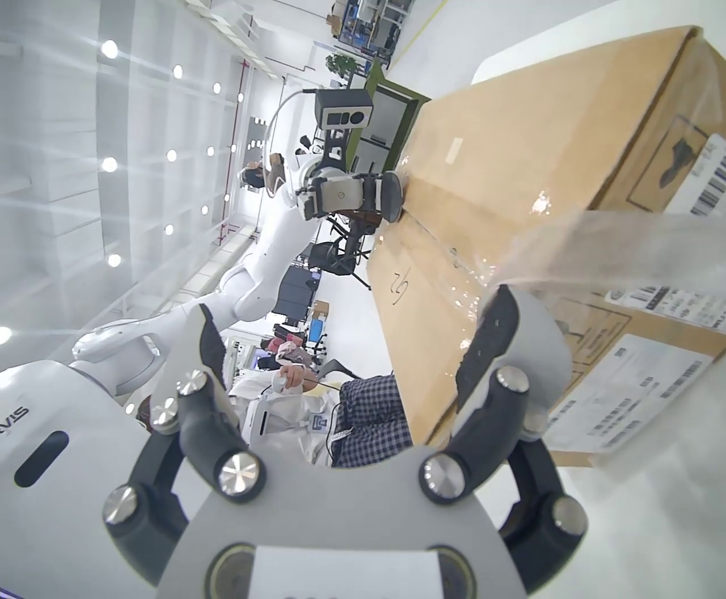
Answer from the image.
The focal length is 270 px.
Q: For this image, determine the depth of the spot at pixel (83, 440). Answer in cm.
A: Roughly 31 cm.
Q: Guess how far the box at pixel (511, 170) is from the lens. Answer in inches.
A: 6 in or so.
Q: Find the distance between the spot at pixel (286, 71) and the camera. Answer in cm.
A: 540 cm from the camera.
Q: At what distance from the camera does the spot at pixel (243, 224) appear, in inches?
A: Around 258 in.
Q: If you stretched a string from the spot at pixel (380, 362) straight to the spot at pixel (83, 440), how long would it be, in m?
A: It's about 2.08 m.
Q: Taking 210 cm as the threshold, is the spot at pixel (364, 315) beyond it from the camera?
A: Yes
